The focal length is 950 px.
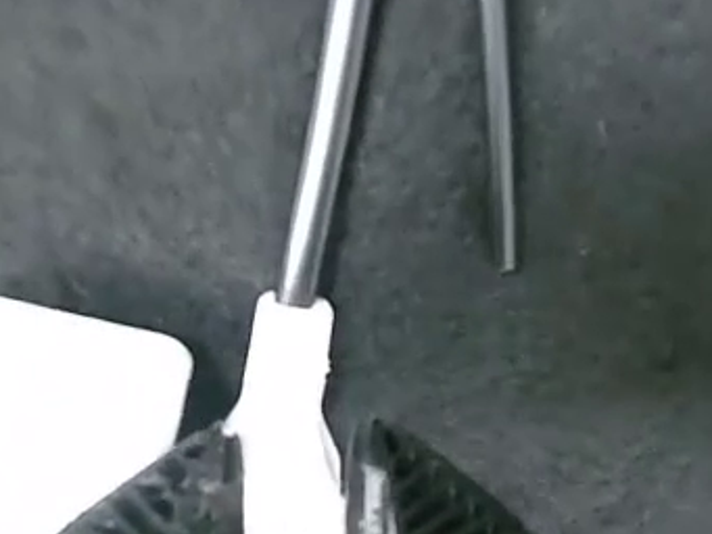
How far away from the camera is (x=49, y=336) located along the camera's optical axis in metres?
0.116

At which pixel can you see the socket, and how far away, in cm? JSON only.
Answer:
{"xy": [42, 420], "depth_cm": 11.6}

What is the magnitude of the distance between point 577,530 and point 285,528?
44 millimetres

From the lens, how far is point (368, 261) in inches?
4.61

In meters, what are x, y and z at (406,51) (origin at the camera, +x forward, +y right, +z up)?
(0.104, 0.005, 0.023)

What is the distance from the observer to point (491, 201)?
11.3cm

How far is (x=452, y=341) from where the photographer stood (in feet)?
0.403

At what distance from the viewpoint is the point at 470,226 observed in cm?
11.5

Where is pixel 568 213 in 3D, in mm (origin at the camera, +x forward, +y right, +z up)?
(114, 25, 6)

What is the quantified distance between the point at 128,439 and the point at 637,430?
6.8 cm

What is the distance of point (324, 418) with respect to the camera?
0.127m

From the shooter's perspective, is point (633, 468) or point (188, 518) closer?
point (188, 518)

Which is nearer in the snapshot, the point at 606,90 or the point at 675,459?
the point at 606,90

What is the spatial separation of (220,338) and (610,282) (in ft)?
0.163

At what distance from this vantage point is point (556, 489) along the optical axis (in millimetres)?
136

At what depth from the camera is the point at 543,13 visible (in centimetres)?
10.2

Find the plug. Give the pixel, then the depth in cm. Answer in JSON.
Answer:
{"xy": [287, 451], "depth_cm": 12.3}
